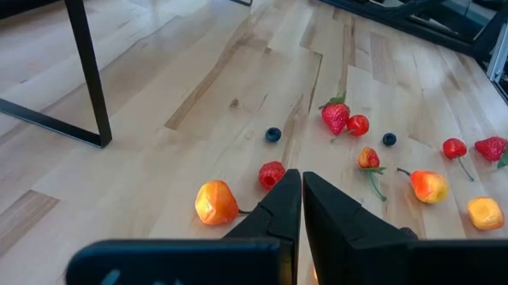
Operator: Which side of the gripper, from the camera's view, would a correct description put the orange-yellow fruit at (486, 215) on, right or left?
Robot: Right.
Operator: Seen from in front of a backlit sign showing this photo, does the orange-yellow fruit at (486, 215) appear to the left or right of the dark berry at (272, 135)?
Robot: Right.
